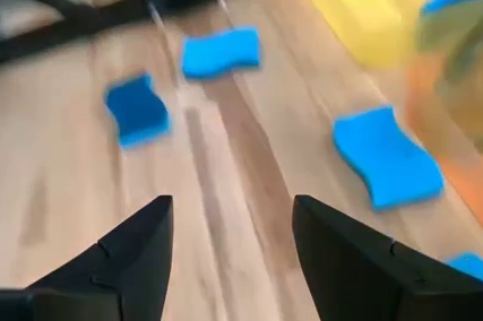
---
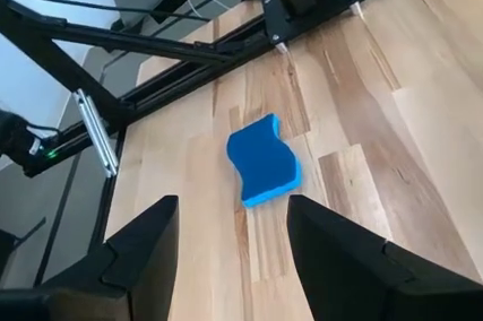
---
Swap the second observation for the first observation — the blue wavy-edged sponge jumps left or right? right
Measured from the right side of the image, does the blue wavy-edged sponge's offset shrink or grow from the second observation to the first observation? shrink
